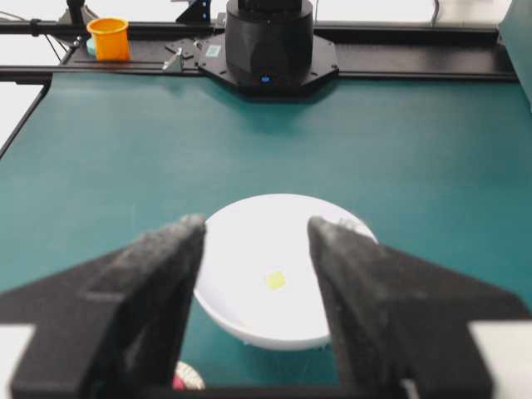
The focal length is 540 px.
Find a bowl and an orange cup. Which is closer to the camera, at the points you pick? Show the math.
Bowl: at (249, 249), depth: about 47.6 cm
Orange cup: at (109, 37), depth: about 82.4 cm
Compare the depths: 47.6 < 82.4
Closer to the camera: bowl
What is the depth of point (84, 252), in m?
0.507
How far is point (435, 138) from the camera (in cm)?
68.5
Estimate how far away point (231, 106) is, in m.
0.735
